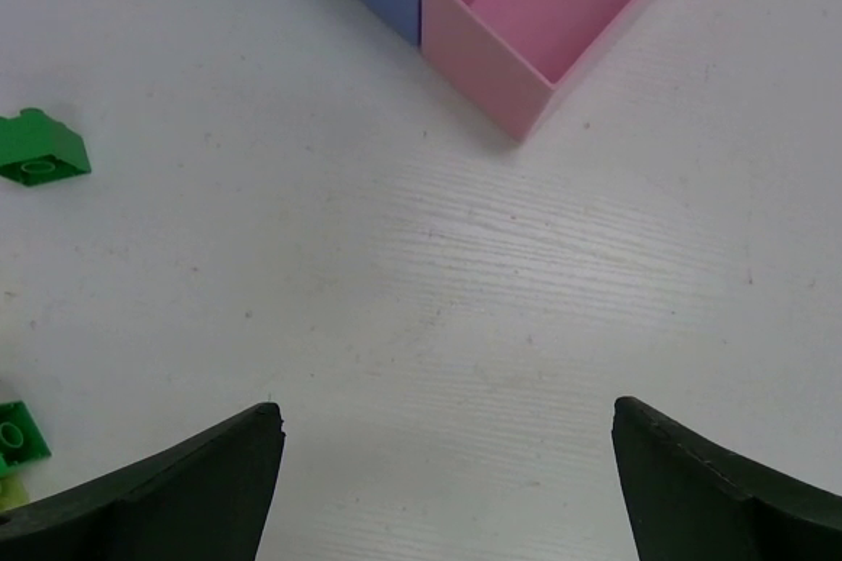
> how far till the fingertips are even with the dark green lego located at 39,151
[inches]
5.8 inches.
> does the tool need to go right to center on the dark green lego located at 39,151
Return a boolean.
False
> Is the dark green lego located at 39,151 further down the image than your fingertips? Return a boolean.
False.
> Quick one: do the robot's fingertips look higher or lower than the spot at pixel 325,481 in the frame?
Higher.
